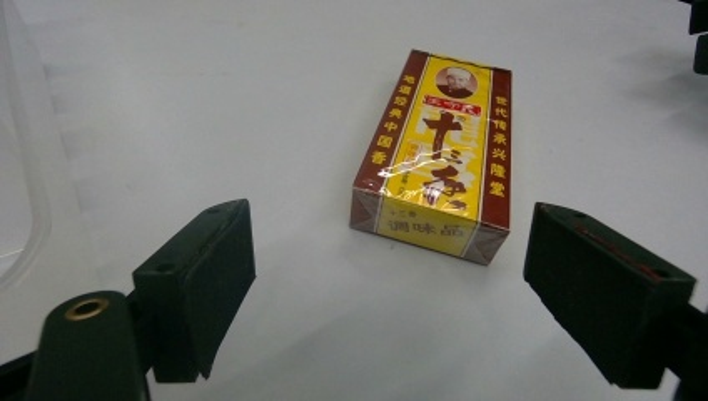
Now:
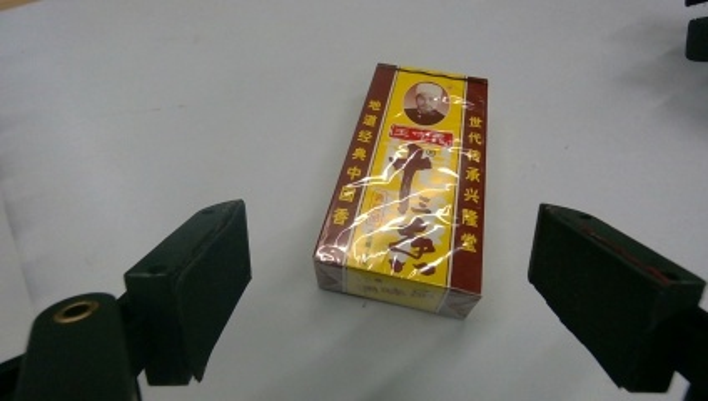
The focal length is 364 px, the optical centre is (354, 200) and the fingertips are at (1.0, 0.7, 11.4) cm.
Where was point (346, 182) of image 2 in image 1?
[383, 133]
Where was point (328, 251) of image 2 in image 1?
[367, 183]
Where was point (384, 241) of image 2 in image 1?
[419, 180]
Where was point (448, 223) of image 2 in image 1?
[478, 172]
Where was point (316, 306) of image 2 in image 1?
[346, 243]
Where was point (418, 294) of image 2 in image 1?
[448, 232]
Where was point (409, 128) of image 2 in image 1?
[441, 99]
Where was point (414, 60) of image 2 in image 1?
[445, 51]
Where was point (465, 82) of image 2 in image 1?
[491, 71]
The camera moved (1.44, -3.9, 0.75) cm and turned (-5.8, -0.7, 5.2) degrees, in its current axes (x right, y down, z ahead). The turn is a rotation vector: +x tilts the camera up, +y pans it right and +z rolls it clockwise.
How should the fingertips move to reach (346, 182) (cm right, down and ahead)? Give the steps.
Same point in image 1: (383, 133)
Lens distortion: small
Without the rotation = (383, 133) rotated by (5.8, 0.7, -5.2) degrees = (380, 91)
Parallax in y = 91 - 182 = -91 px
Pixels from centre = 91 - 200 = -109 px
Depth = (focal length * move down - pixels from centre * move ahead) / parallax = (364 * (-3.9) - (-109) * 0.75) / (-91) = (-1419.6 - (-81.75)) / (-91) = -1337.85 / (-91) = 14.7 cm
Right of the camera = (x - centre x) * depth / focal length = (346 - 354) * 14.7 / 364 = -0.3 cm
Down from the camera = (y - centre y) * depth / focal length = (182 - 200) * 14.7 / 364 = -0.7 cm
From the fingertips = (right, down, depth) - fingertips = (-0.3, -0.7, 14.7) - (1.0, 0.7, 11.4) = (-1.3, -1.4, 3.3) cm
If I closed now, would that point be between the fingertips? no
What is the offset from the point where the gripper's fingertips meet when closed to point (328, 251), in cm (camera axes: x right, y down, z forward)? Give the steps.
Same point in image 1: (367, 183)
Lens distortion: small
Without the rotation = (367, 183) rotated by (5.8, 0.7, -5.2) degrees = (368, 144)
Parallax in y = 144 - 251 = -107 px
Pixels from centre = 144 - 200 = -56 px
Depth = (focal length * move down - pixels from centre * move ahead) / parallax = (364 * (-3.9) - (-56) * 0.75) / (-107) = (-1419.6 - (-42)) / (-107) = -1377.6 / (-107) = 12.9 cm
Right of the camera = (x - centre x) * depth / focal length = (328 - 354) * 12.9 / 364 = -0.9 cm
Down from the camera = (y - centre y) * depth / focal length = (251 - 200) * 12.9 / 364 = 1.8 cm
From the fingertips = (right, down, depth) - fingertips = (-0.9, 1.8, 12.9) - (1.0, 0.7, 11.4) = (-1.9, 1.1, 1.5) cm
If I closed now, would that point be between the fingertips? maybe
